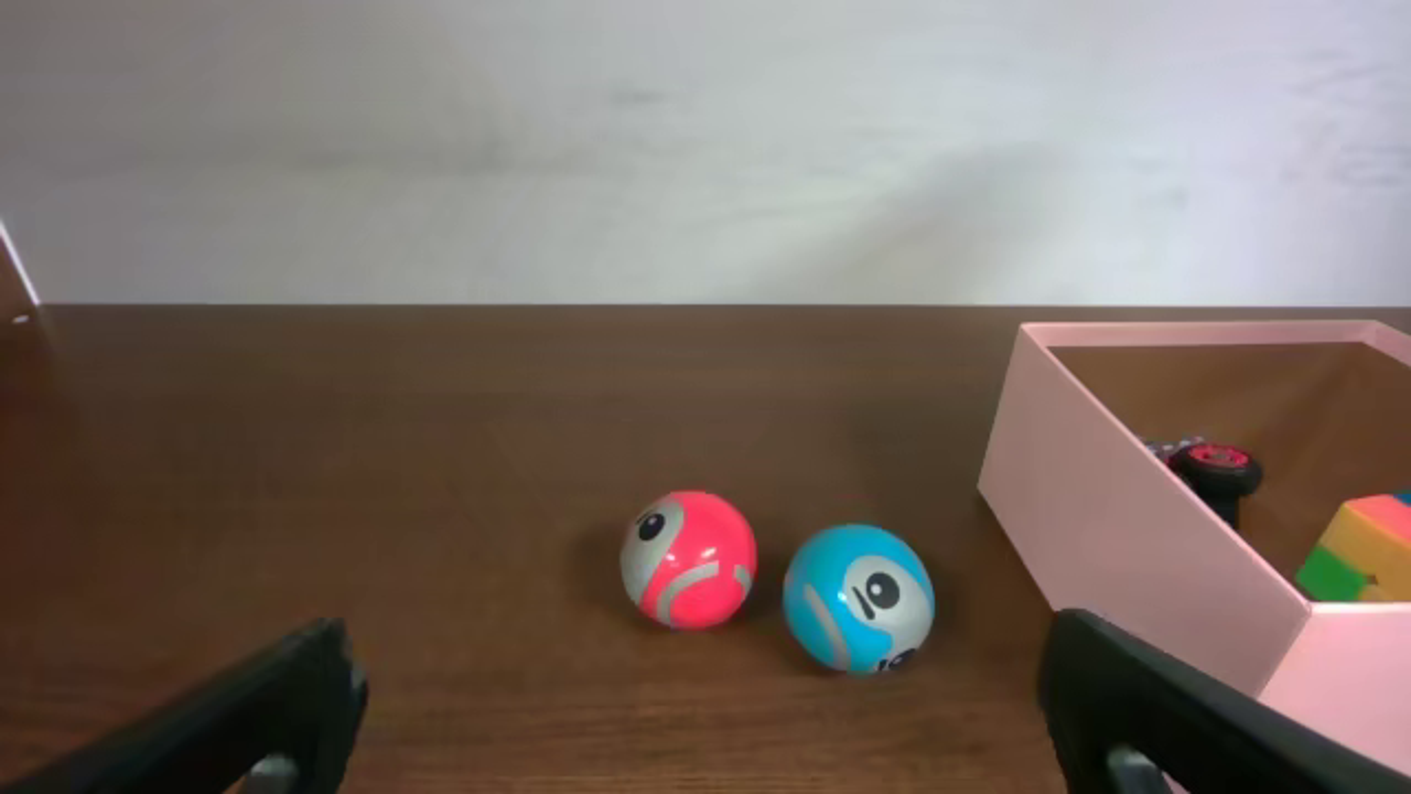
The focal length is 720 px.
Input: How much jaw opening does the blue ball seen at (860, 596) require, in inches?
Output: 2.2 inches
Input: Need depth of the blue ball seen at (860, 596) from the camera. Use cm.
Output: 26.7 centimeters
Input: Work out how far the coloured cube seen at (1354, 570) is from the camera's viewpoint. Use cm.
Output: 31.0 centimeters
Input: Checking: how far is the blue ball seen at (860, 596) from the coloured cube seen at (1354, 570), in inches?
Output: 9.1 inches
